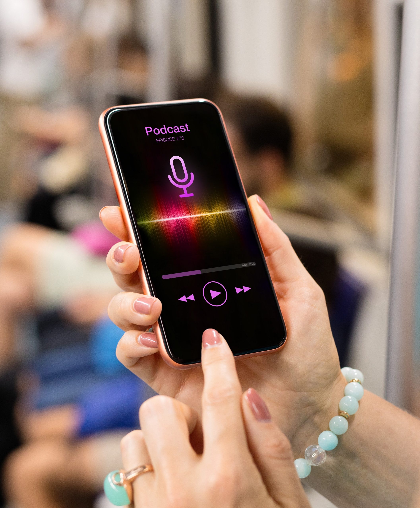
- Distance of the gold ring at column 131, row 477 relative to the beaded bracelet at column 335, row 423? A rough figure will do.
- About 0.12 metres, straight-line.
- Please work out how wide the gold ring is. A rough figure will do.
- 0.02 metres or so.
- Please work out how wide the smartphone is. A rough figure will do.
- 0.06 metres
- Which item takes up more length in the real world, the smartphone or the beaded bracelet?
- The smartphone is bigger in reality.
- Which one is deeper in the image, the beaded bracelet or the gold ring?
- I think the beaded bracelet.
